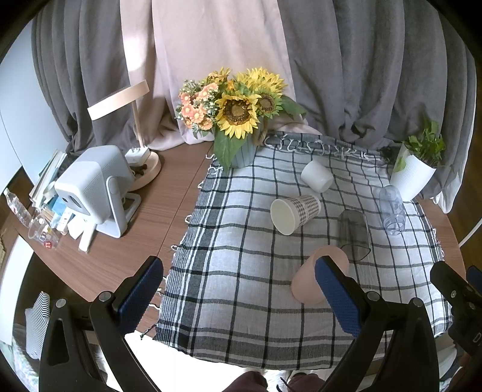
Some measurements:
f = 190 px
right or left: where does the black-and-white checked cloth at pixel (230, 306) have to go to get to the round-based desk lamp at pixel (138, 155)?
left
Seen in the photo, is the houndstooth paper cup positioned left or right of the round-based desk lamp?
right
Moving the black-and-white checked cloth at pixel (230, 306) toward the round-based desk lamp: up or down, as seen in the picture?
up
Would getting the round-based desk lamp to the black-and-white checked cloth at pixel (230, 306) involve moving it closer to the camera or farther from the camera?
closer
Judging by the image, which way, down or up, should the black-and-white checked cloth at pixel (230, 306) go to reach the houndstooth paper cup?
up
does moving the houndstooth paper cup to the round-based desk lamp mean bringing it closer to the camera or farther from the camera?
farther
